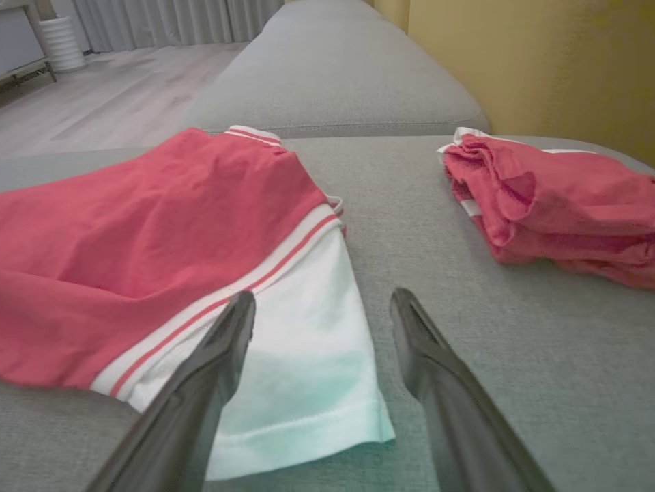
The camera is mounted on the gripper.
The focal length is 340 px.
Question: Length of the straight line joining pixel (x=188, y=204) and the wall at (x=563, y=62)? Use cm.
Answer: ~53.1 centimetres

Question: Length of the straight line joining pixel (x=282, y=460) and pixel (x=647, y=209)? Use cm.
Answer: ~22.5 centimetres

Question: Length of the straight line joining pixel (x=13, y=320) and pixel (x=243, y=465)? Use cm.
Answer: ~14.6 centimetres

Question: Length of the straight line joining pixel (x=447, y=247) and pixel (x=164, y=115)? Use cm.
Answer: ~183.7 centimetres

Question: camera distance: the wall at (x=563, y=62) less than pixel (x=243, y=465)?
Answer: no

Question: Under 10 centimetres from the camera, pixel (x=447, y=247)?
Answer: no

